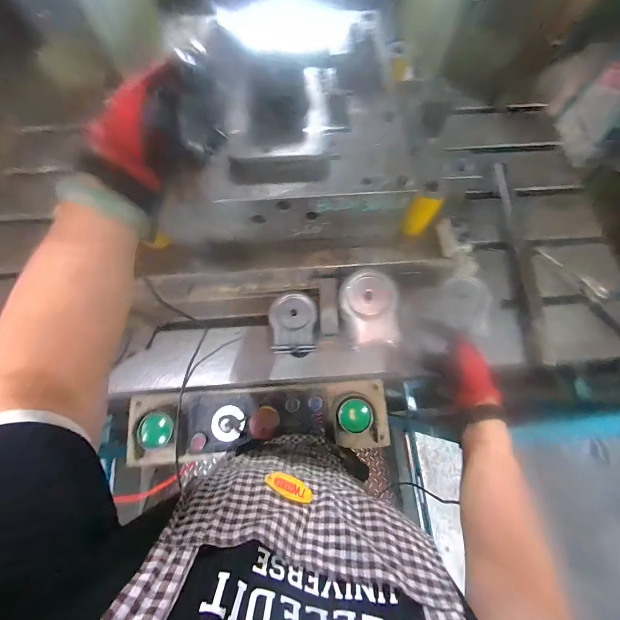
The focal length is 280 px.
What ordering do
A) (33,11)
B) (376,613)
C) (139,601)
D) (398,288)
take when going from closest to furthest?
(139,601), (376,613), (33,11), (398,288)

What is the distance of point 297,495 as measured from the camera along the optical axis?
10.39 inches

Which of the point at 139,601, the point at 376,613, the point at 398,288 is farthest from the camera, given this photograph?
the point at 398,288

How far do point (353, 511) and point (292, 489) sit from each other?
6.0cm

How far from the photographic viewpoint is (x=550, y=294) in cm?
65.5

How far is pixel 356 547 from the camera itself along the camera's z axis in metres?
0.222

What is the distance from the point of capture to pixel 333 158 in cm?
40.9

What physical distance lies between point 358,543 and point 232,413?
430 millimetres

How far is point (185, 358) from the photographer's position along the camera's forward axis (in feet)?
1.871

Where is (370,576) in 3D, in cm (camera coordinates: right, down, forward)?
(4.4, 19.5, 20.7)

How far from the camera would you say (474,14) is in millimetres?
770

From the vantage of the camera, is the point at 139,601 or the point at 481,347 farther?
the point at 481,347

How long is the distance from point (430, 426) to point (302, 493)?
0.788 m

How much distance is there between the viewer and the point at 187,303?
1.886 feet

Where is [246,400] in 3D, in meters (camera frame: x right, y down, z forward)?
(-0.134, 0.193, 0.601)

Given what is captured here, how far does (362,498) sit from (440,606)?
0.097m

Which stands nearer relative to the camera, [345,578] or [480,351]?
[345,578]

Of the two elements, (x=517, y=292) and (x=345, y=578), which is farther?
(x=517, y=292)

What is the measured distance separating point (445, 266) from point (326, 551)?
0.440 metres

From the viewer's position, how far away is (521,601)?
10.64 inches

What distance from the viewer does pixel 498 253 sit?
673mm

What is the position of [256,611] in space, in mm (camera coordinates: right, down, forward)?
(-33, 187, 175)

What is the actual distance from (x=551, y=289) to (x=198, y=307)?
79.3 centimetres
